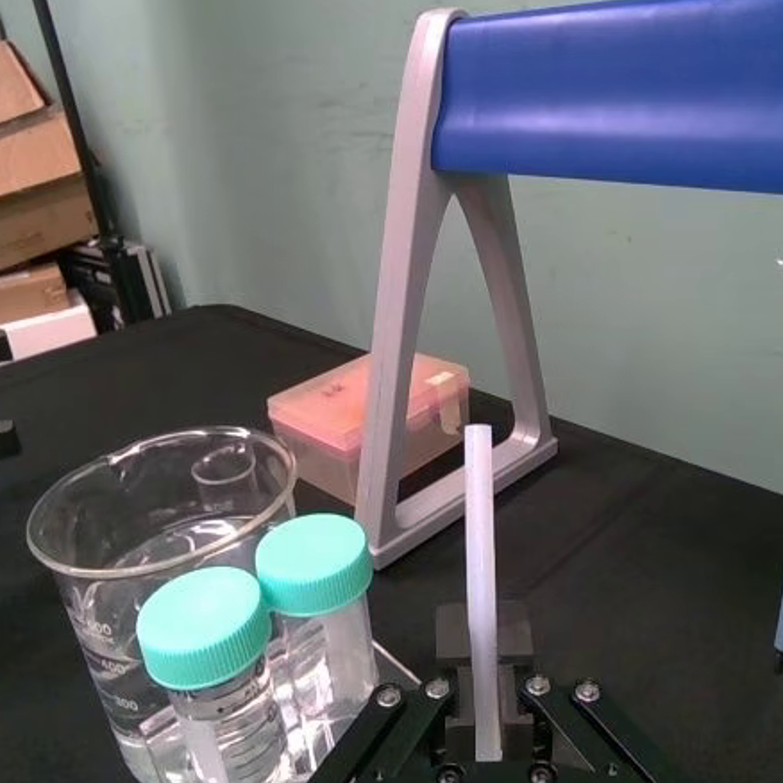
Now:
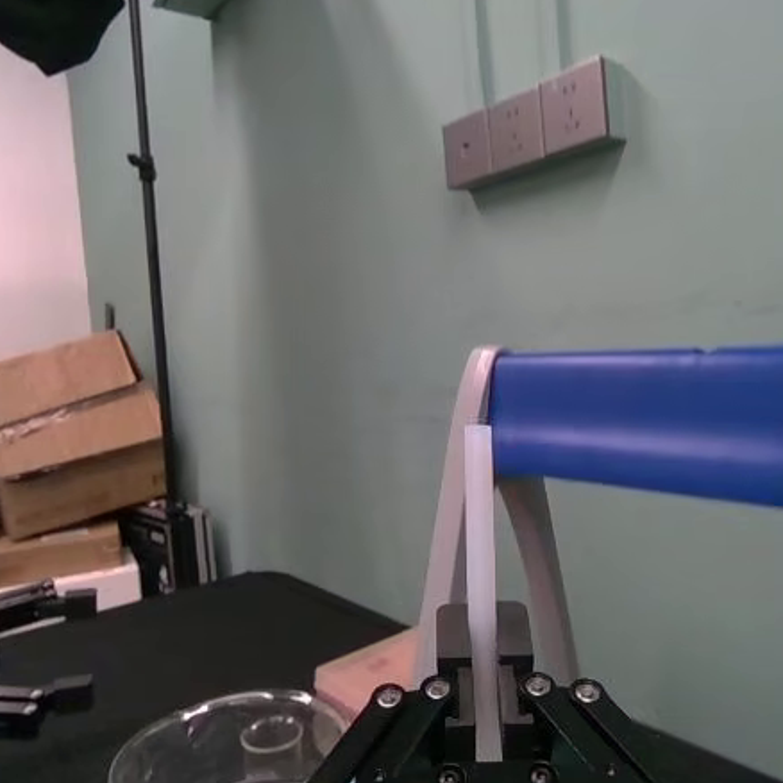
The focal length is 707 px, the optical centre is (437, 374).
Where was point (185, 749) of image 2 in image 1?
[116, 493]
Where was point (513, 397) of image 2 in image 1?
[474, 76]
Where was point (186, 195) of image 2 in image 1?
out of view
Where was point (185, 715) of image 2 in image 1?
[113, 459]
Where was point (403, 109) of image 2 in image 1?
out of view
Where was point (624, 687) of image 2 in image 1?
[582, 399]
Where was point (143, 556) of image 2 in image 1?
[93, 297]
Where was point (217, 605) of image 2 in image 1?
[164, 340]
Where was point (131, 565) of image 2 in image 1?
[80, 307]
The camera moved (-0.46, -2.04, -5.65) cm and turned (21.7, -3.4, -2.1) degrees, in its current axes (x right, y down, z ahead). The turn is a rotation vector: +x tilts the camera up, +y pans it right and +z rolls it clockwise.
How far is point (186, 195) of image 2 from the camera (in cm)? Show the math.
Match in image 1: out of view, so can't triangulate
Depth ≈ 173.1 cm
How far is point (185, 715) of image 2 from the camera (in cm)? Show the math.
Match in image 1: (113, 459)
Lens distortion: small
With the camera's turn undone = (113, 459) rotated by (-21.7, 3.4, 2.1) degrees = (118, 739)
Disparity in x = 118 − 185 = -67 px
Pixels from centre = 118 − 437 = -319 px
Depth = (focal length × move right − pixels from centre × move ahead) / disparity = (707 × (-0.46) − (-319) × (-5.65)) / (-67) = (-325.22 − 1802.35) / (-67) = -2127.57 / (-67) = 31.8 cm
